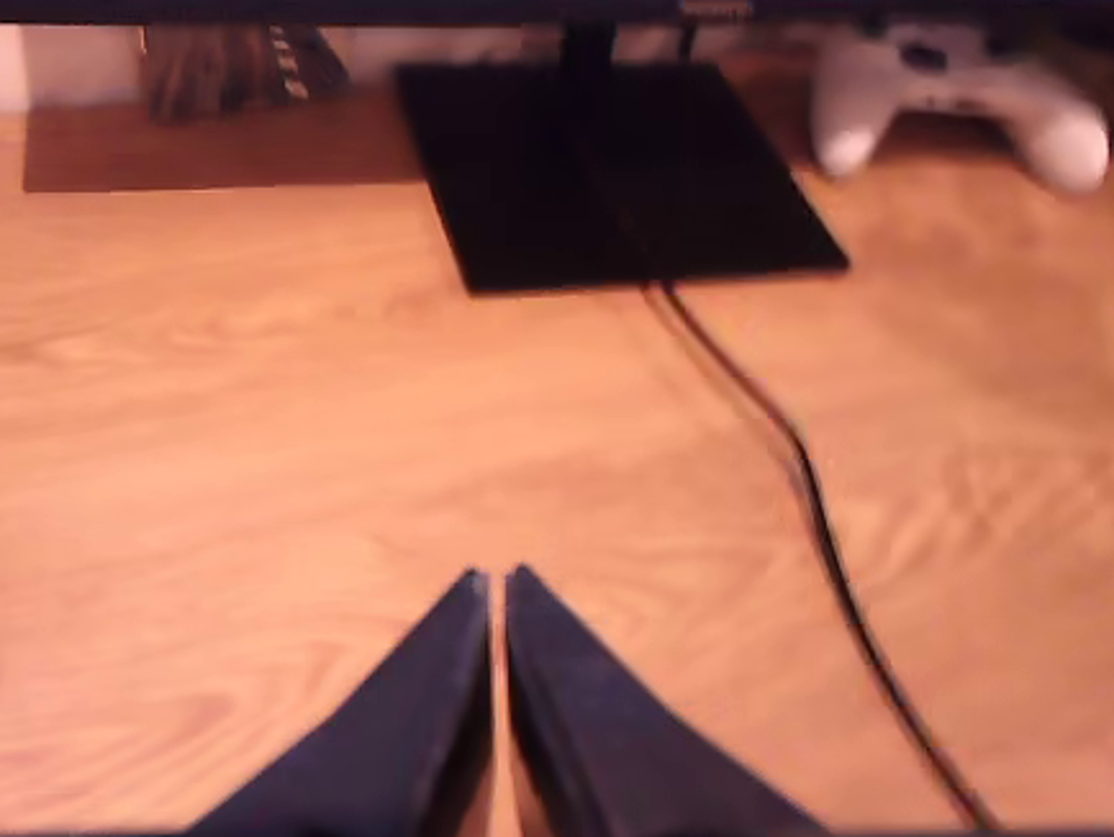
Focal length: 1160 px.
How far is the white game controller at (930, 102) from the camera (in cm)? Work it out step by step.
Physical size ≈ 15.2 cm
Edges: (813, 95), (1103, 114)
Apparent size = √((1103 − 813)² + (114 − 95)²) = 291 px
Depth = focal length × physical size ÷ apparent size = 1160 × 15.2 ÷ 291 = 60.6 cm
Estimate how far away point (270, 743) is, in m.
0.34
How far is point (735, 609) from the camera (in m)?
0.39
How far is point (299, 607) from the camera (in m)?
0.37
